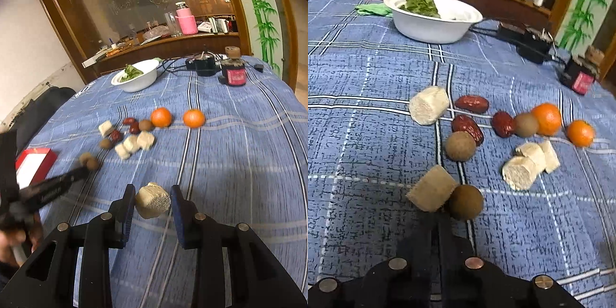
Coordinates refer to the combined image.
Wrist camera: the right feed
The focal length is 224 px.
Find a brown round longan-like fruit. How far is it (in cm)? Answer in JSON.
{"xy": [465, 202], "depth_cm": 12.1}
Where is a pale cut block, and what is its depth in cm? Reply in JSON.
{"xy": [429, 105], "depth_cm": 16.6}
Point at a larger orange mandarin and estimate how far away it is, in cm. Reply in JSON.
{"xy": [548, 119], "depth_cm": 18.7}
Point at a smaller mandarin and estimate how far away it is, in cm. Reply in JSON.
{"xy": [580, 133], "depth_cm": 19.8}
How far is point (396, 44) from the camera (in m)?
0.273
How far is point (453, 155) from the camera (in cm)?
15.6
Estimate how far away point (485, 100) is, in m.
0.201
